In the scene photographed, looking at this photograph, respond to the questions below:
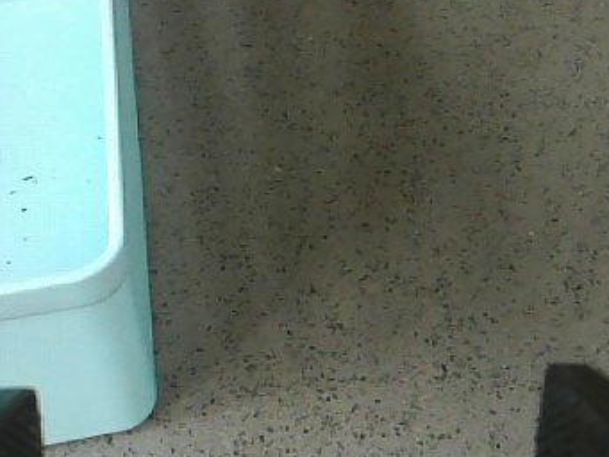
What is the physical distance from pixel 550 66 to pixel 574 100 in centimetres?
2.7

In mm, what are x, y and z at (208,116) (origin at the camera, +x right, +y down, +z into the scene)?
(-49, -57, 443)

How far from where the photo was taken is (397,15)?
1.601 ft

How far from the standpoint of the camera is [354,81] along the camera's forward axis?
454 mm

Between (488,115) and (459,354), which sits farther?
(488,115)

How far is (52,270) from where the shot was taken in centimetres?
38.1

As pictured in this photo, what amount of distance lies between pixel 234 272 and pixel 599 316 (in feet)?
0.491

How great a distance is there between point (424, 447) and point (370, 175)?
138mm

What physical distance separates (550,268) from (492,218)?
0.036 m

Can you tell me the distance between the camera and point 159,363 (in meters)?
0.348

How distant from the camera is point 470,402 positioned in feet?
1.070

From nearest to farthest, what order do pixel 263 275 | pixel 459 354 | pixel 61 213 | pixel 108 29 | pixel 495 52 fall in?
pixel 108 29, pixel 459 354, pixel 263 275, pixel 61 213, pixel 495 52

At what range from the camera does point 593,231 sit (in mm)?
375

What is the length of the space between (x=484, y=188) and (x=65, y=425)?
0.678ft

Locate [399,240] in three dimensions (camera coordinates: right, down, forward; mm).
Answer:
(41, 5, 380)

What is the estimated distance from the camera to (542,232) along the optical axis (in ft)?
1.238

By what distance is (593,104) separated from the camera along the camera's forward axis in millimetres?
428

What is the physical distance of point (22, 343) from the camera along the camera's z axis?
0.865 ft

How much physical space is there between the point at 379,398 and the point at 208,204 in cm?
12.7

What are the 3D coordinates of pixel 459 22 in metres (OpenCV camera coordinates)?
(0.085, -0.113, 0.479)

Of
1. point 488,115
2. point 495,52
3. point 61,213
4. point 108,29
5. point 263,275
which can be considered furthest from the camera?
point 495,52

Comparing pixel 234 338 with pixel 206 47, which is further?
pixel 206 47
